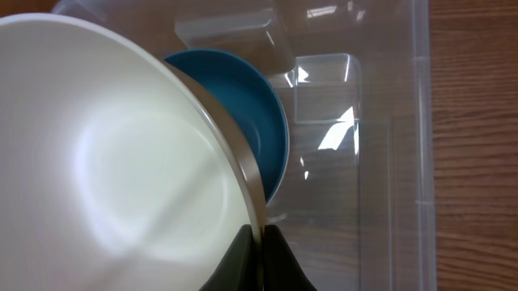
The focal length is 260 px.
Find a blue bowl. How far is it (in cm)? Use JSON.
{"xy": [231, 79], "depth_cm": 25.2}
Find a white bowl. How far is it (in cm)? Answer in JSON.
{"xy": [125, 214], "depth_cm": 16.6}
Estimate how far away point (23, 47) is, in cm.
11.5
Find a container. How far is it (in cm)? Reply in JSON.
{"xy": [338, 52], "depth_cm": 28.6}
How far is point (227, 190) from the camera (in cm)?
15.1
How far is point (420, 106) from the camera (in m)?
0.27
